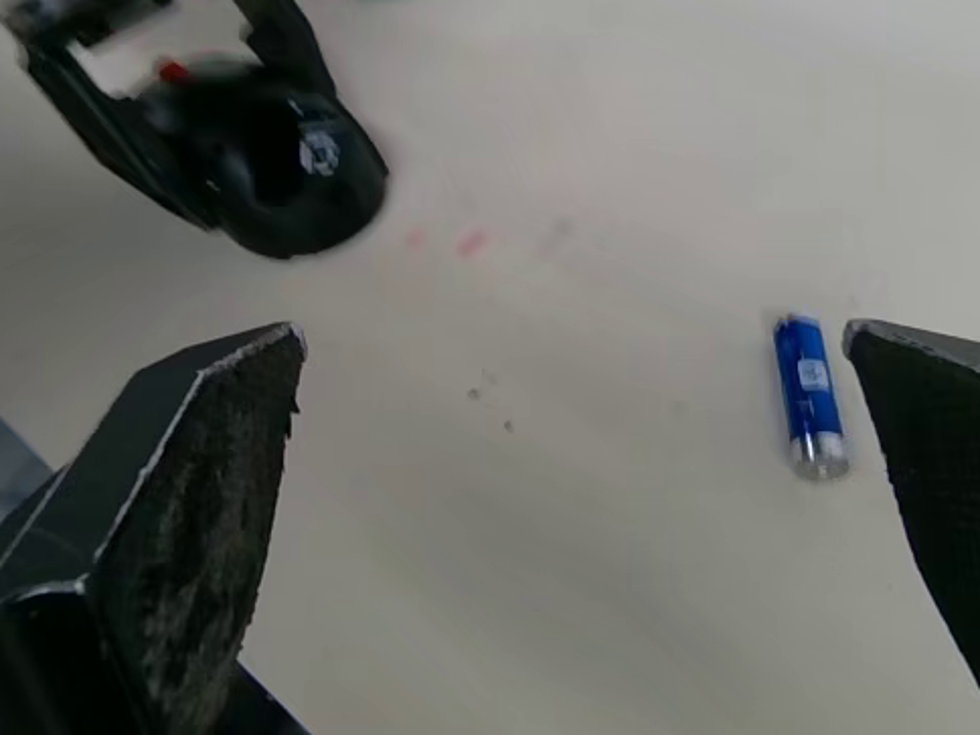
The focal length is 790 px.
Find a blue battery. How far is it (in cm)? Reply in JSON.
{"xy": [819, 454], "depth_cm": 19.8}
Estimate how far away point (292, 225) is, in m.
0.248
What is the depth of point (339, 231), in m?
0.253
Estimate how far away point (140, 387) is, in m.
0.072
